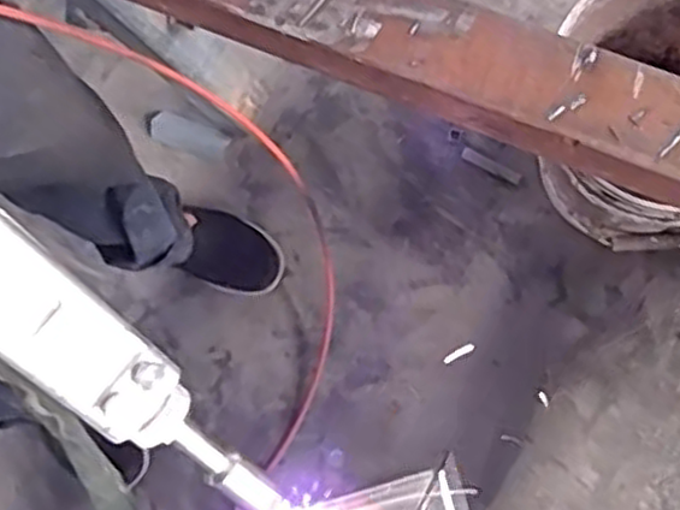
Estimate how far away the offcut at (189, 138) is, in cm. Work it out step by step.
Opposite edges: (146, 121), (228, 149)
Actual size ≈ 14.3 cm
Size in pixels = sqrt((228 - 146)^2 + (149 - 121)^2) = 87 px
Focal length ≈ 820 px
Distance from the camera = focal length * actual size / size in pixels = 820 * 14.3 / 87 = 134.8 cm
